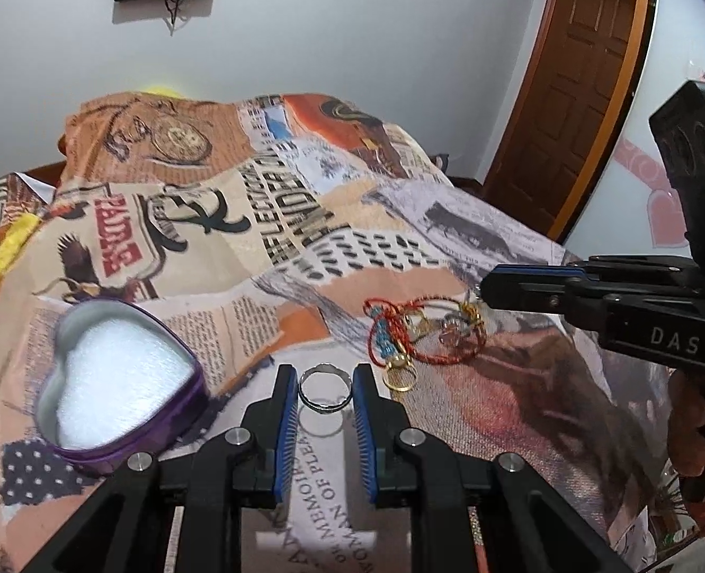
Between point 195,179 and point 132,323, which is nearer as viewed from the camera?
point 132,323

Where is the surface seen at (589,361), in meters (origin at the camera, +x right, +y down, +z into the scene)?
(0.212, 0.064, 0.226)

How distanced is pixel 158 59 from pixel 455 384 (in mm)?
1473

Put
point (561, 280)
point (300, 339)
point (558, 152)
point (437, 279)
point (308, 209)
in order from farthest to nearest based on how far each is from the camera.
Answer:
1. point (558, 152)
2. point (308, 209)
3. point (437, 279)
4. point (300, 339)
5. point (561, 280)

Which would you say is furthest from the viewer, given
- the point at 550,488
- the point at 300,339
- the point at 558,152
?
the point at 558,152

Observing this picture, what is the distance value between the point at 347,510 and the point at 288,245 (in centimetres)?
21.8

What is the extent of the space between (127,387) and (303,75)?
1.516 meters

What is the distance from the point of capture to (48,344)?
0.473 ft

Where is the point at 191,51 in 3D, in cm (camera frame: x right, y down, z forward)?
(-62.9, -97.1, 94.6)

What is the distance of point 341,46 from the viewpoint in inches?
47.64

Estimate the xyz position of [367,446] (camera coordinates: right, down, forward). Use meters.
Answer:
(0.005, 0.043, 0.080)

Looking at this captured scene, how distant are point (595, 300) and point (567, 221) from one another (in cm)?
127.3

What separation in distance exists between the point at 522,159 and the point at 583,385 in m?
2.103

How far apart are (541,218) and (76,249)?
2.109 m

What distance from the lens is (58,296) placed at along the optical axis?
0.559 feet

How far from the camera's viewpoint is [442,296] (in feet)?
0.743

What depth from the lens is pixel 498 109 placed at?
1844 mm

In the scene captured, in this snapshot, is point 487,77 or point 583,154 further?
point 487,77

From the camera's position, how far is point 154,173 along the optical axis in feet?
1.405

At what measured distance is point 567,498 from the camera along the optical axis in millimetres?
100

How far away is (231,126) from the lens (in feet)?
2.091

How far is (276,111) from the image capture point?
2.370 feet

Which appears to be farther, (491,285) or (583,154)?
(583,154)
